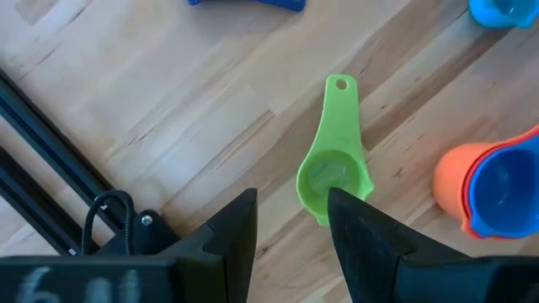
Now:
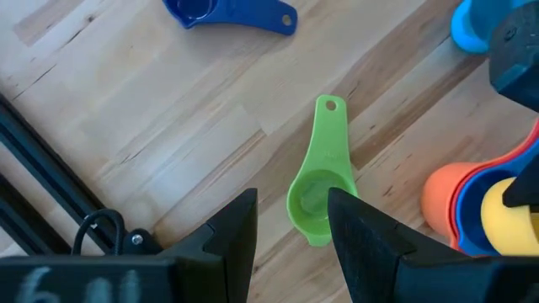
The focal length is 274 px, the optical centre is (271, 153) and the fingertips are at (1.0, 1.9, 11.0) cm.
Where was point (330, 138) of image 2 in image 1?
[341, 118]
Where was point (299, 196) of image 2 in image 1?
[308, 178]
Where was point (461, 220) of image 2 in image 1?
[474, 201]
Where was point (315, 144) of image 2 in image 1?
[325, 124]
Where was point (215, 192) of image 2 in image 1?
[222, 174]
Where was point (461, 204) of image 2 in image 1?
[474, 186]
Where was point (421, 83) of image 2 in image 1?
[435, 61]
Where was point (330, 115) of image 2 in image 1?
[341, 95]
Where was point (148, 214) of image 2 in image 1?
[157, 195]
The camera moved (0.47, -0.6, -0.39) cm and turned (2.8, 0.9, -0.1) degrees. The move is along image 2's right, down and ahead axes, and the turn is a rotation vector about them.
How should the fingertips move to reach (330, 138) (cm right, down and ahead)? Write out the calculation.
Same point in image 1: (341, 118)
Lens distortion: small
Without the rotation = (341, 118) rotated by (-2.8, -0.9, 0.1) degrees = (336, 132)
Shift in x = 336 - 330 = 6 px, too small to triangulate
Depth ≈ 25.2 cm
Right of the camera = (x - centre x) × depth / focal length = (330 - 271) × 25.2 / 274 = 5.4 cm
Down from the camera = (y - centre y) × depth / focal length = (138 - 153) × 25.2 / 274 = -1.4 cm
Offset = (right, down, depth) - fingertips = (5.4, -1.4, 25.2) - (1.0, 1.9, 11.0) = (4.4, -3.3, 14.2) cm
If I closed now, would that point be between the fingertips? no
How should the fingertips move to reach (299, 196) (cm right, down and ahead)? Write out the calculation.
Same point in image 1: (308, 178)
Lens distortion: small
Without the rotation = (308, 178) rotated by (-2.8, -0.9, 0.1) degrees = (304, 192)
Shift in x = 304 - 299 = 5 px, too small to triangulate
Depth ≈ 26.6 cm
Right of the camera = (x - centre x) × depth / focal length = (299 - 271) × 26.6 / 274 = 2.7 cm
Down from the camera = (y - centre y) × depth / focal length = (196 - 153) × 26.6 / 274 = 4.2 cm
Offset = (right, down, depth) - fingertips = (2.7, 4.2, 26.6) - (1.0, 1.9, 11.0) = (1.7, 2.3, 15.6) cm
If I closed now, would that point be between the fingertips? no
